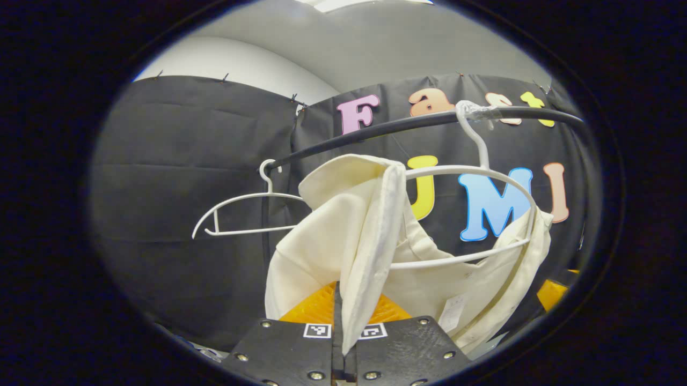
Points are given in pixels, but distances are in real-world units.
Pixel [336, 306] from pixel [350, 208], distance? About 8.0 cm.
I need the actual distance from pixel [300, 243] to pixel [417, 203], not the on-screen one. About 71.6 cm.
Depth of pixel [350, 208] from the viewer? About 12.4 cm.
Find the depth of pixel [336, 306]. About 9.1 cm.
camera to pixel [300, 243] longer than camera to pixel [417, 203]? No.
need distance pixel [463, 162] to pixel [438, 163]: About 13.4 cm.
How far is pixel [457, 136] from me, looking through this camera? About 67.5 cm.
